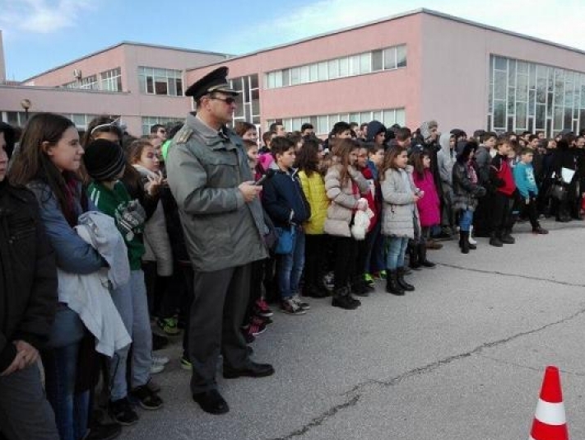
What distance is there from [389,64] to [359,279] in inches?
944

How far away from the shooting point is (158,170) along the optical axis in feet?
14.4

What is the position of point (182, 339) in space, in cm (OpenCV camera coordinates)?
(-104, 113, 484)

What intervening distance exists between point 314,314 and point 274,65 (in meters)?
32.7

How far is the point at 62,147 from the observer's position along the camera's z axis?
105 inches

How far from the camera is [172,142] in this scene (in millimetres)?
3368

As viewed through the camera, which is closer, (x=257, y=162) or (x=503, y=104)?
(x=257, y=162)

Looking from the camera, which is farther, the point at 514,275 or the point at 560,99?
the point at 560,99

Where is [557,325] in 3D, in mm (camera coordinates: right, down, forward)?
(2555, 1019, 4841)

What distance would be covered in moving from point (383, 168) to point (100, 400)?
421cm

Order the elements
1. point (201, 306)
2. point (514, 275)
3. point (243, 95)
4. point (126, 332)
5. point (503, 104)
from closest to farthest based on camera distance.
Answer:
1. point (126, 332)
2. point (201, 306)
3. point (514, 275)
4. point (503, 104)
5. point (243, 95)

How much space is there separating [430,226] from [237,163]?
16.1 feet

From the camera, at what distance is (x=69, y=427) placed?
8.80 ft

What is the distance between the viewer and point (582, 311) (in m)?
5.24

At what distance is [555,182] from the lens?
1131 cm

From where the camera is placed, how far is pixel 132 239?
341cm

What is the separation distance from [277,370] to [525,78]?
3212 cm

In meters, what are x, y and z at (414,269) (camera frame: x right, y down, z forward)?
(1.75, 0.71, 7.27)

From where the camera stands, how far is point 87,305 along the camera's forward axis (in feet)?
8.73

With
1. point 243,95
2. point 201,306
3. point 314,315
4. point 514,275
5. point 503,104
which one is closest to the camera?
point 201,306

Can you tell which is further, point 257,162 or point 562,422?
point 257,162

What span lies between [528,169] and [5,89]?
38.4 metres

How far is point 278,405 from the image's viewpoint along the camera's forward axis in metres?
3.44
